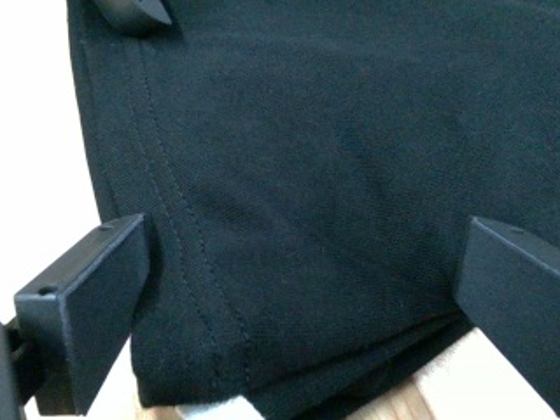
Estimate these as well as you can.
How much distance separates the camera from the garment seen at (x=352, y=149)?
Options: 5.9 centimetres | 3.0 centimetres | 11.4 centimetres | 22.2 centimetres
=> 11.4 centimetres
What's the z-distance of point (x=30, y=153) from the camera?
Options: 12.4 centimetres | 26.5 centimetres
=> 12.4 centimetres
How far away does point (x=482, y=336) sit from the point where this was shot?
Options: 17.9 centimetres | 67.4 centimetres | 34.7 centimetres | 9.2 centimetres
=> 9.2 centimetres
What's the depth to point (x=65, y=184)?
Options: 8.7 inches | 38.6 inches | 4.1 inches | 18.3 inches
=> 4.1 inches
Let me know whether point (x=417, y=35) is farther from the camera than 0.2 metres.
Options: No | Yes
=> No
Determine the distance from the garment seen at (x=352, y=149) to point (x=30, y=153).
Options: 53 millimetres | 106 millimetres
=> 106 millimetres
